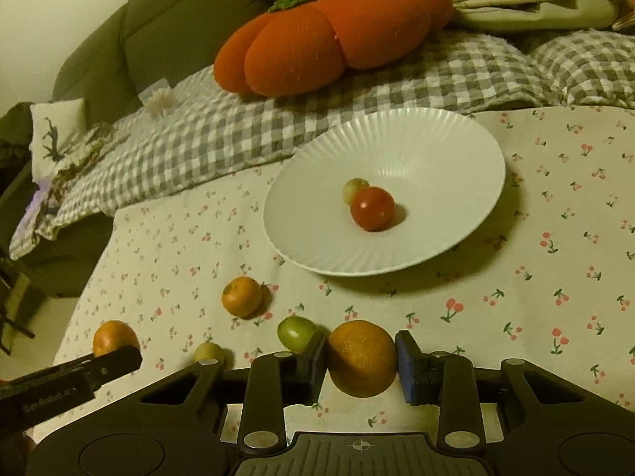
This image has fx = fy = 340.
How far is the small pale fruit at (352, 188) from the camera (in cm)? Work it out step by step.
Actual span ≈ 2.6 cm
Edges: (342, 198), (363, 179)
Apparent span = √((363 - 342)² + (198 - 179)²) = 28 px
Depth = focal length · actual span / apparent span = 340 · 2.6 / 28 = 31.6 cm
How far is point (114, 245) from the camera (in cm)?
46.1
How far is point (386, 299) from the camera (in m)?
0.252
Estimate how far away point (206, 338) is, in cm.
28.0
